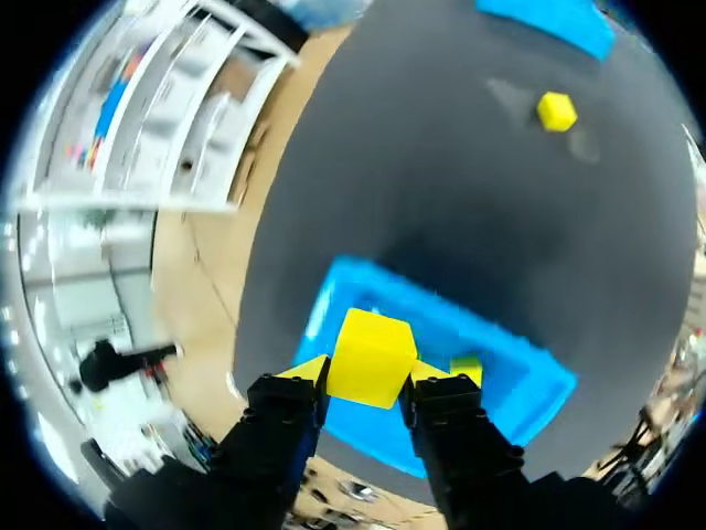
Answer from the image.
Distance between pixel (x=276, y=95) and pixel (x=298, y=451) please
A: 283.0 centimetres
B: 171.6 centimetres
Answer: B
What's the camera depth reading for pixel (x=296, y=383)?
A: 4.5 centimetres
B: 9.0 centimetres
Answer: B
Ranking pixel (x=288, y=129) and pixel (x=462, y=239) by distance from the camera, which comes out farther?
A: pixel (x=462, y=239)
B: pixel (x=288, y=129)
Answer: B
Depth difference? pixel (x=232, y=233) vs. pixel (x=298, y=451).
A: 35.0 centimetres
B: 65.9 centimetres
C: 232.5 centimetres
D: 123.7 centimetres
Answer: D
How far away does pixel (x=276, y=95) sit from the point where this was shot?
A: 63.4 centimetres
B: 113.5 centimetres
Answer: B
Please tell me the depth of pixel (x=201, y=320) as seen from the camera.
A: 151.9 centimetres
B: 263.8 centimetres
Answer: A
